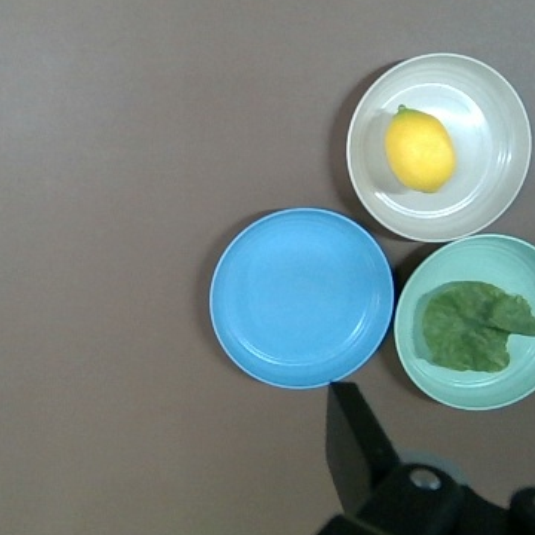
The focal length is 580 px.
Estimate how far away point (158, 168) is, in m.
0.62
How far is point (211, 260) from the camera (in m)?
0.63
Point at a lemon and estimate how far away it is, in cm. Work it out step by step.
Location: (419, 149)
Edges: (385, 139), (455, 163)
Apparent size = sqrt((455 - 385)**2 + (163 - 139)**2) = 74 px
Real size ~ 7.0 cm
Distance from the camera = focal length * real size / apparent size = 580 * 7.0 / 74 = 54.9 cm
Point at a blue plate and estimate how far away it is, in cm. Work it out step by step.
Location: (300, 289)
Edges: (210, 297), (393, 297)
Apparent size = 393 - 210 = 183 px
Real size ~ 19.9 cm
Distance from the camera = focal length * real size / apparent size = 580 * 19.9 / 183 = 63.1 cm
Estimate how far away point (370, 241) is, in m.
0.61
